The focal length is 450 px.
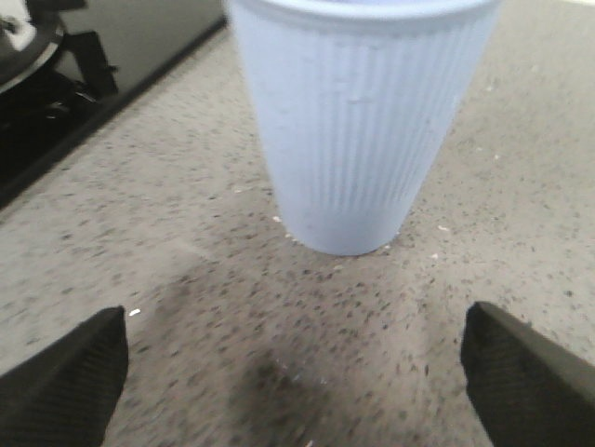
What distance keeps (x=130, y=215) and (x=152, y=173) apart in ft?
0.090

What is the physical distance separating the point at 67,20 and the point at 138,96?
10.5 cm

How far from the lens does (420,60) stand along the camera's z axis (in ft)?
0.348

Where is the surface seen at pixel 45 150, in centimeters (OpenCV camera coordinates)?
(-12.4, -3.1, 22.3)

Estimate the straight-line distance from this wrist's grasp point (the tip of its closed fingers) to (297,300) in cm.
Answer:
5.7

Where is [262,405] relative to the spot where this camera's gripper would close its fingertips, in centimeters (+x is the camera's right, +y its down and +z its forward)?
(-1.3, 3.0, 3.2)

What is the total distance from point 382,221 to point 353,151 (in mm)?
47

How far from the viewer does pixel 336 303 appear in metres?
0.174

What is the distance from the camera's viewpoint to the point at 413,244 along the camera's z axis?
193 millimetres

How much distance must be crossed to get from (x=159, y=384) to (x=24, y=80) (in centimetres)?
20.4

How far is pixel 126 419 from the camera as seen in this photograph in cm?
14.6

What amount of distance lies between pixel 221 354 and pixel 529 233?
0.138 meters

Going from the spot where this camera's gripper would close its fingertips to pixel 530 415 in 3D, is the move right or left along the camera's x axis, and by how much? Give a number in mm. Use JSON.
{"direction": "right", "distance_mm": 44}

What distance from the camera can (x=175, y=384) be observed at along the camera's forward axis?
0.154m

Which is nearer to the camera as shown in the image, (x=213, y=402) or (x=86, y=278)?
(x=213, y=402)

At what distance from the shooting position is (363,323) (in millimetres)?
168

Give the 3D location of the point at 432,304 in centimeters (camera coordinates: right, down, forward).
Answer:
(5.0, 3.5, 17.4)

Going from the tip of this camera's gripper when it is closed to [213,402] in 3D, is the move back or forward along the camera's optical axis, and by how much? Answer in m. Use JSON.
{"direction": "forward", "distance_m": 0.032}

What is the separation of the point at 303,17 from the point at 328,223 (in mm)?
81

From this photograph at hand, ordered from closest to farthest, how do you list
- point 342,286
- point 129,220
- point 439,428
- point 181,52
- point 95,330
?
point 95,330
point 439,428
point 342,286
point 129,220
point 181,52

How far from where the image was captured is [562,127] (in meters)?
0.249

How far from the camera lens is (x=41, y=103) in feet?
0.817

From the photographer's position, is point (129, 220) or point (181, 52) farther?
point (181, 52)

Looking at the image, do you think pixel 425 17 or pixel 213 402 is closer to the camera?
pixel 425 17

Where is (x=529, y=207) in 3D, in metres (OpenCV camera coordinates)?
(0.104, -0.003, 0.209)

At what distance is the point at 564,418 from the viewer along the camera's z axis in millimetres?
78

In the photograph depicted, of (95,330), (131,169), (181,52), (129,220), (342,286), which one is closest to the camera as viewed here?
(95,330)
